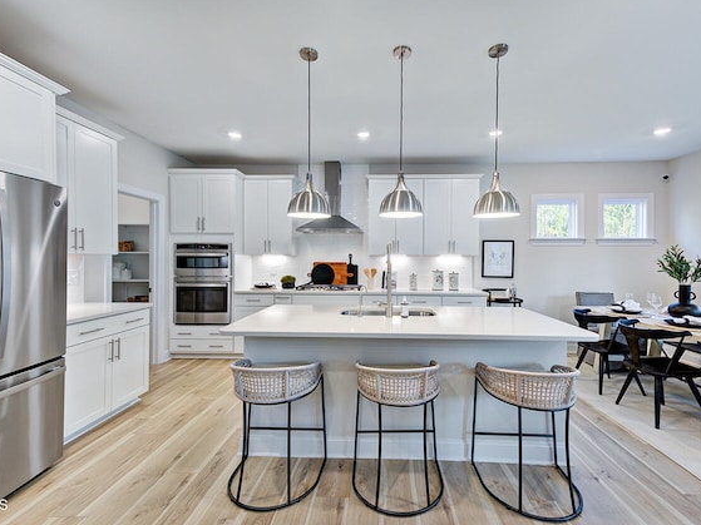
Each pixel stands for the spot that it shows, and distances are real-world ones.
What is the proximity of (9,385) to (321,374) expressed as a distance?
168 cm

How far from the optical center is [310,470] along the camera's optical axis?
218 cm

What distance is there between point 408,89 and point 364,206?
2363mm

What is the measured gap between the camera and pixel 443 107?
10.2 feet

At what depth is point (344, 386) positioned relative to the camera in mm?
2313

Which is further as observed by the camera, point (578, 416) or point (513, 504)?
point (578, 416)

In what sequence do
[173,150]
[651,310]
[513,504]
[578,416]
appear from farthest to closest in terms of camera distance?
[173,150] → [651,310] → [578,416] → [513,504]

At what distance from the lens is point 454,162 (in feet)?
16.0

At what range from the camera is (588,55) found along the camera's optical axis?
225cm

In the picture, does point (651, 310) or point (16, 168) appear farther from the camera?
point (651, 310)

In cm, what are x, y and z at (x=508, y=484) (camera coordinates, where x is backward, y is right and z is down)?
(-198, 95, 133)

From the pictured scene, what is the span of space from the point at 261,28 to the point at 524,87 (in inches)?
80.8

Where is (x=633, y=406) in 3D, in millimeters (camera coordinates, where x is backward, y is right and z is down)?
(-2950, 2582, 1311)

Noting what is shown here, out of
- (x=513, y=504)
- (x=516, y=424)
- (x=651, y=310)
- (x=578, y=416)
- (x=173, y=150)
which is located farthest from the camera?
(x=173, y=150)

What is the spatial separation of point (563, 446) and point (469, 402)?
0.68 m

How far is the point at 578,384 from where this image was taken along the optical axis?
3473mm

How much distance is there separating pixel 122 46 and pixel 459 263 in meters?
4.34

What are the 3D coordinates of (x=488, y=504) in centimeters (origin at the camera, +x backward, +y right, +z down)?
(-183, 76, 133)

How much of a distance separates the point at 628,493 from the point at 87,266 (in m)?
4.67

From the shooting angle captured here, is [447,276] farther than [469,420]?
Yes

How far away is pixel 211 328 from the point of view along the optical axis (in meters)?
4.61

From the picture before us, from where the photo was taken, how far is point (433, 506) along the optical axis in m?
1.81

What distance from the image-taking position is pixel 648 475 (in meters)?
2.02
